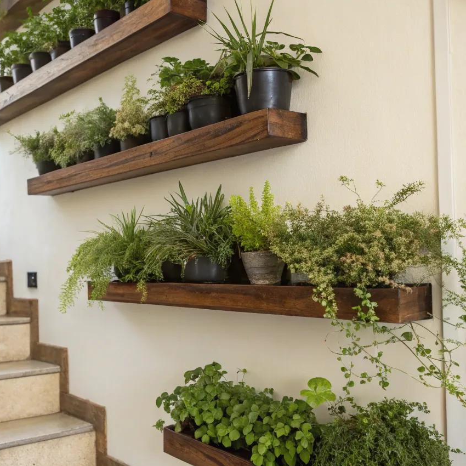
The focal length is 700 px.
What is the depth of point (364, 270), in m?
1.696
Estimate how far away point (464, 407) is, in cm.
173.3
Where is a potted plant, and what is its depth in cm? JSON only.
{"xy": [261, 60], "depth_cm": 202.4}
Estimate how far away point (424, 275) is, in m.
1.800
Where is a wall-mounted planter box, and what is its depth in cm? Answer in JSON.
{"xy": [277, 300], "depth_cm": 188.2}
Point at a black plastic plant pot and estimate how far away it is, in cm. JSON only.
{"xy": [264, 90], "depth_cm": 200.8}
